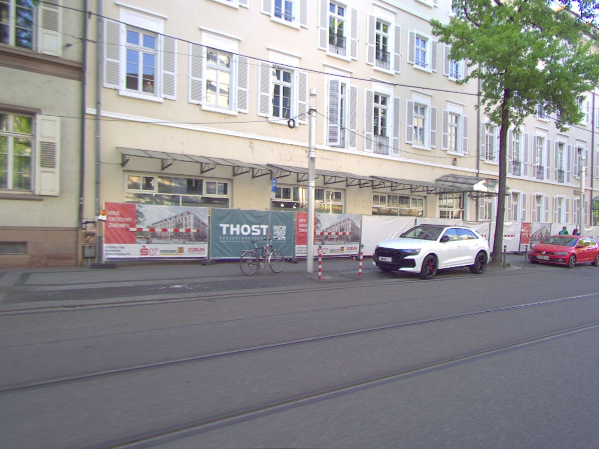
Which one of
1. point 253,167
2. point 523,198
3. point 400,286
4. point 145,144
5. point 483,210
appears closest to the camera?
point 400,286

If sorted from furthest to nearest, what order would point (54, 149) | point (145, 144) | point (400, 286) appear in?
point (145, 144), point (54, 149), point (400, 286)

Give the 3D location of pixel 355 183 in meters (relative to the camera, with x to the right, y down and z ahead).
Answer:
(2.67, -1.88, 17.64)

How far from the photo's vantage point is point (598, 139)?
31746 mm

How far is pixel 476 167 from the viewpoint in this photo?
22.7 meters

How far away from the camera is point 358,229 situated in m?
16.9

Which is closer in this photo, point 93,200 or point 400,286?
point 400,286

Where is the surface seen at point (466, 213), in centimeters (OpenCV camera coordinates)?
(993, -61, 2228)

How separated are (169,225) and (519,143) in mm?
23694

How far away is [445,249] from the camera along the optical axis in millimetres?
12587

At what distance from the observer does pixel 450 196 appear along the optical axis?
21749mm

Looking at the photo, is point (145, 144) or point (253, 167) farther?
point (253, 167)

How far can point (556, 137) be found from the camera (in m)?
28.0

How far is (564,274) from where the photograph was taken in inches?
508

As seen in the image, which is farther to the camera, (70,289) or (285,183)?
(285,183)

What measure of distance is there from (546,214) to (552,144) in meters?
4.94

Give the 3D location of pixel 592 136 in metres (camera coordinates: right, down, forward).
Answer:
(24.09, -6.92, 31.15)

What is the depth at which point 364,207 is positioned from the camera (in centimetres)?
1796

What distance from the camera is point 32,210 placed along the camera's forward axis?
10.9 m

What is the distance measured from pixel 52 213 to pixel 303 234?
28.8 ft

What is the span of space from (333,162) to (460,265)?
681cm

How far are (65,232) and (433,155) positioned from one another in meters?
17.9

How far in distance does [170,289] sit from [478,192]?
66.1 feet
